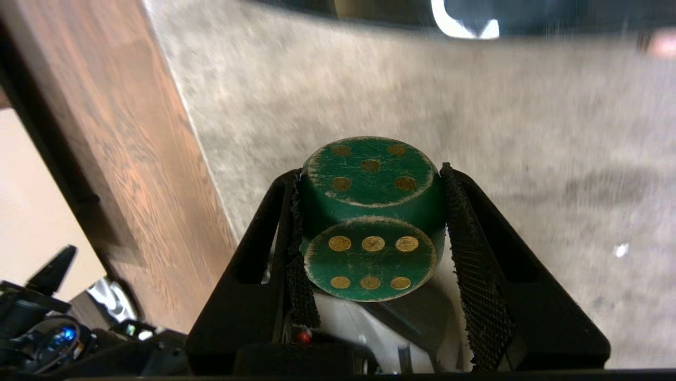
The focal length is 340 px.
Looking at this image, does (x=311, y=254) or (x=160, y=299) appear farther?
(x=160, y=299)

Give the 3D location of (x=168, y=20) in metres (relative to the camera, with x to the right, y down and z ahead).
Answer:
(-0.348, -0.348, 0.679)

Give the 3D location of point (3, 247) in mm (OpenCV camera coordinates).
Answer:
(-867, 140, 868)

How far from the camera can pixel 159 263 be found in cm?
116.6

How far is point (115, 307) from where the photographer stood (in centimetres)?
137.2

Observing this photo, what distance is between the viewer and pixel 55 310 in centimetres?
48.2

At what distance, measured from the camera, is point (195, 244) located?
102.1cm

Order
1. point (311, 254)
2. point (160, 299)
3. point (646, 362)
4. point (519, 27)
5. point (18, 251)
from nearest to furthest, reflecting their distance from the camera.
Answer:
point (311, 254) → point (519, 27) → point (646, 362) → point (18, 251) → point (160, 299)

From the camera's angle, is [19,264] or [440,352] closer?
[440,352]

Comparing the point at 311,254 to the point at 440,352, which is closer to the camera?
the point at 311,254

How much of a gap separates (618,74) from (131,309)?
5.584 ft

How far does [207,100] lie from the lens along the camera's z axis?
2.421 ft

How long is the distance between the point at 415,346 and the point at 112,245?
120.8cm

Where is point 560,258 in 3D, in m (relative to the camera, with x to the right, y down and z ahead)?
(0.379, 0.113, 0.580)

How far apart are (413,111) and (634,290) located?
1.533 feet

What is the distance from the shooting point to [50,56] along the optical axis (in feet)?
2.92

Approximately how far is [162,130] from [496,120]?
2.495 feet

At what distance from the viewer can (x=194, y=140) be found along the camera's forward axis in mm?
817

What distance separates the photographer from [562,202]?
21.13 inches

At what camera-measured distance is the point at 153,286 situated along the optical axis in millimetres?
1265

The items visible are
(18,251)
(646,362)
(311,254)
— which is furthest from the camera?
(18,251)

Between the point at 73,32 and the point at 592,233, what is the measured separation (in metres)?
1.17

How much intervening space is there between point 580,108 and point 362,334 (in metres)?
0.47
